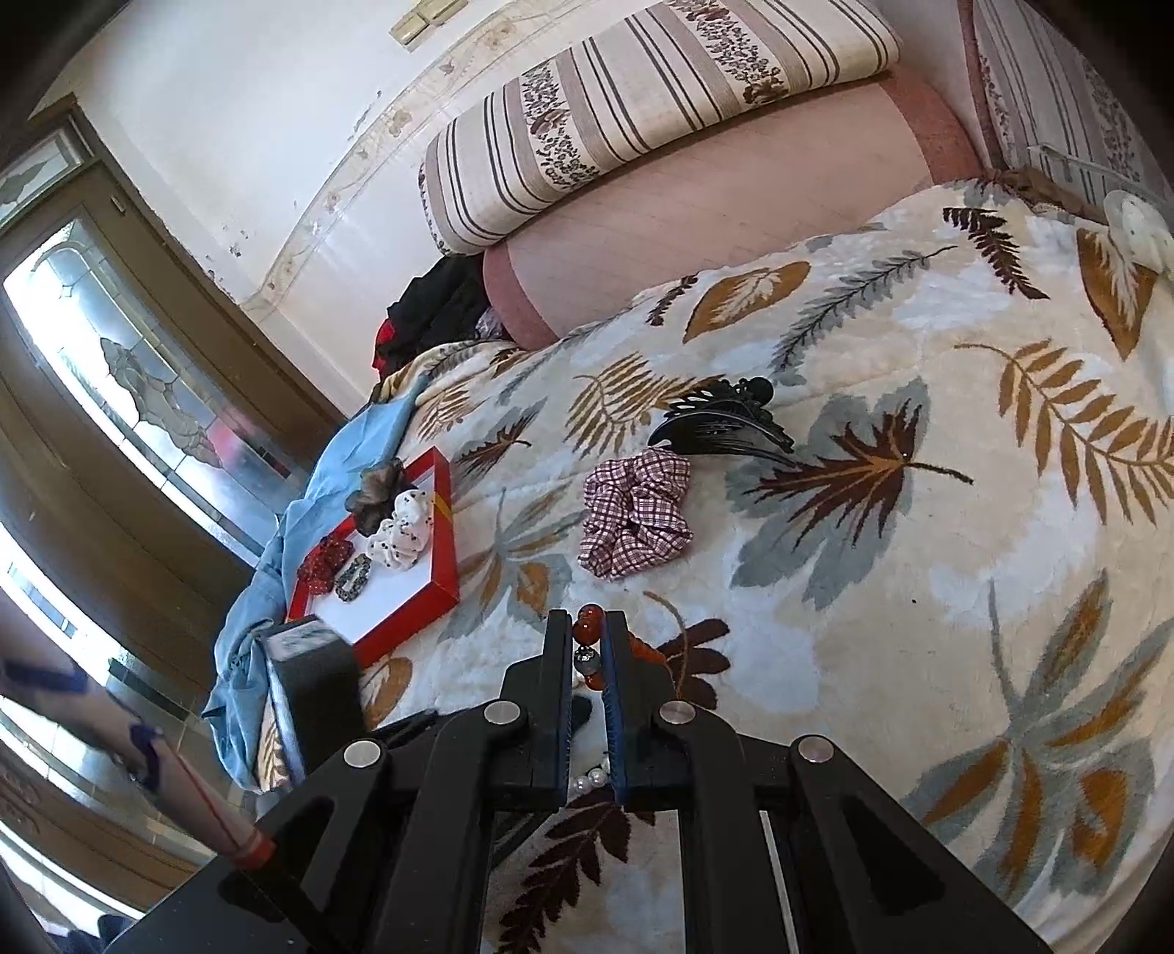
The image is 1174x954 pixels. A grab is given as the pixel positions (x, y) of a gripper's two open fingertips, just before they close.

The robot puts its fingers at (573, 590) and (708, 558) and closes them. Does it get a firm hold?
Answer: No

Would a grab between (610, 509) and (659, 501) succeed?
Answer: No

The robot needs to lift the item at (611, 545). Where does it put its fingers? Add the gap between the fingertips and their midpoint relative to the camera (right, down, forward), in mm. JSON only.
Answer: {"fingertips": [[585, 513], [690, 497]], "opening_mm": 83, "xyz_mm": [36, -1, 298]}

